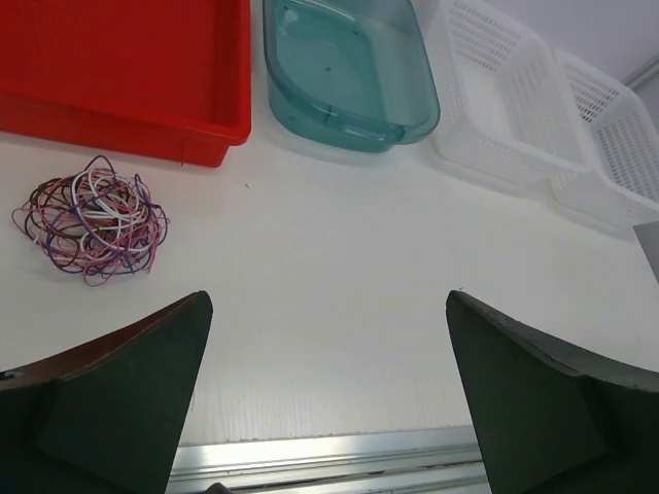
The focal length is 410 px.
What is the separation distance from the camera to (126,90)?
1.519ft

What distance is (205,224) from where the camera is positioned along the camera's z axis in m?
0.43

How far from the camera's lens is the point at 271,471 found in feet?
1.18

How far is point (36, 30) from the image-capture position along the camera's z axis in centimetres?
45.3

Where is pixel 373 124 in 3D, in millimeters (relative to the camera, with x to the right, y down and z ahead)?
(68, -163, 482)

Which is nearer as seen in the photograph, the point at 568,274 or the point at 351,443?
the point at 351,443

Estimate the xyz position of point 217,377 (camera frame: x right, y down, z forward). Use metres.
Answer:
(-0.094, 0.112, 0.376)

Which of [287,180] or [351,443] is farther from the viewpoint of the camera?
[287,180]

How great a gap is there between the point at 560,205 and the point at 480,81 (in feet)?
0.95

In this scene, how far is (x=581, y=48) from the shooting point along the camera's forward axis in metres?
0.81

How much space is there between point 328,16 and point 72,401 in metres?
0.76

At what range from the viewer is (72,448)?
0.235 ft

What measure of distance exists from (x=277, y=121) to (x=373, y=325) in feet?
0.98

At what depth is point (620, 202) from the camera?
0.65 m

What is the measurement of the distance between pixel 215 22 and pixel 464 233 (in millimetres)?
469

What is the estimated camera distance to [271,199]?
1.583 ft

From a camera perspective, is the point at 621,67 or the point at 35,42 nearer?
the point at 35,42

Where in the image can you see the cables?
(93, 224)
